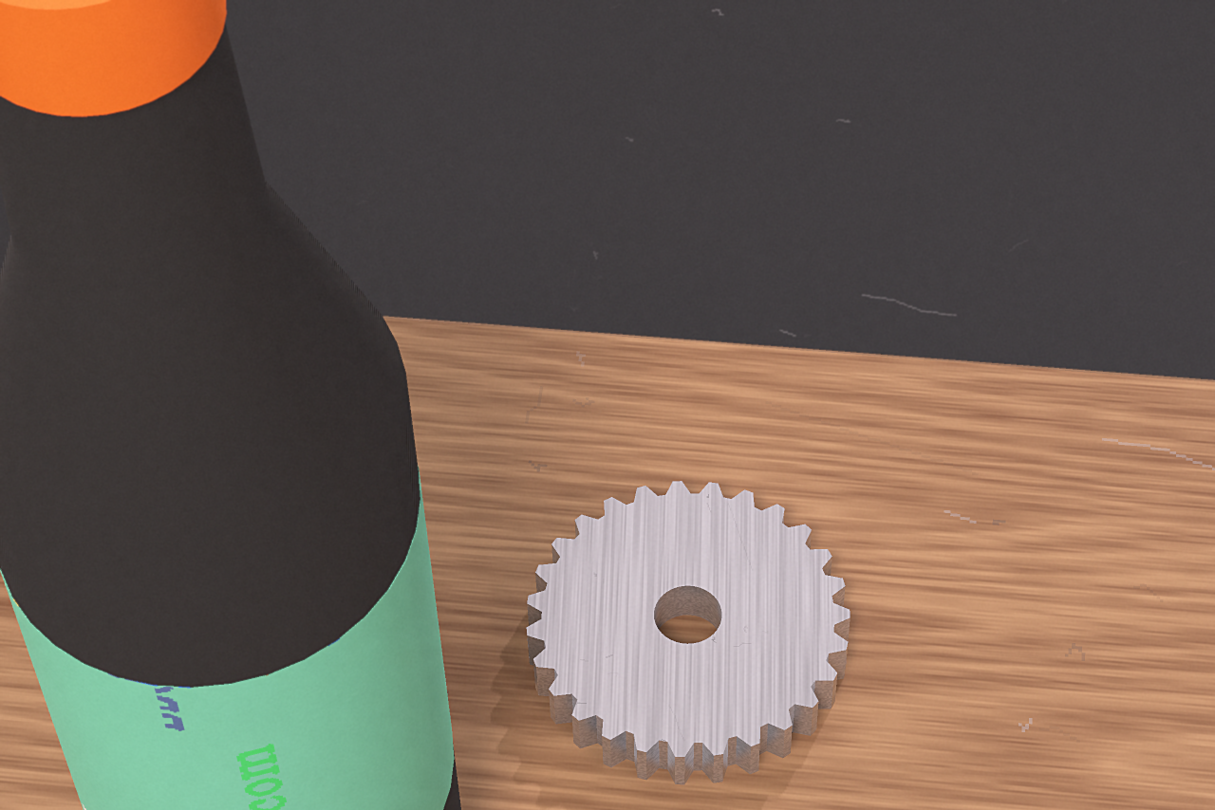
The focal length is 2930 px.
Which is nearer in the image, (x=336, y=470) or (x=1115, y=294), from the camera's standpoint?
(x=336, y=470)

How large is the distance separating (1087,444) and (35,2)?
29.3 centimetres

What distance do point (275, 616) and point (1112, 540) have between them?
20.8 cm

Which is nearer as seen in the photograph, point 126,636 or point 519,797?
point 126,636

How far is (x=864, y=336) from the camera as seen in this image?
1.347 meters

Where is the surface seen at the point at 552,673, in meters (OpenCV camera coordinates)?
(-0.010, 0.048, 0.520)

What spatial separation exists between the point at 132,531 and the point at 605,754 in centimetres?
16.2

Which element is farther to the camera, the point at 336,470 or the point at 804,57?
the point at 804,57

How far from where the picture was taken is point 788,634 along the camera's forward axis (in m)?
0.521

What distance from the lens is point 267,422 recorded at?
368 millimetres

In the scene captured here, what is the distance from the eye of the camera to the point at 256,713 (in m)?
0.404

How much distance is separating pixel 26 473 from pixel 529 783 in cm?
16.5

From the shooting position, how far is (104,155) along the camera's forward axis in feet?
1.084

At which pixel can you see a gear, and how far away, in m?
(666, 680), 0.516 m

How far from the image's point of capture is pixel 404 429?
1.287 feet

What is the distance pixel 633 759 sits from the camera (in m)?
0.518

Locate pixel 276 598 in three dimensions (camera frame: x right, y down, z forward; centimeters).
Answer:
(-4.3, 2.5, 38.4)

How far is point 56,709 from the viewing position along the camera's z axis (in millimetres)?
424
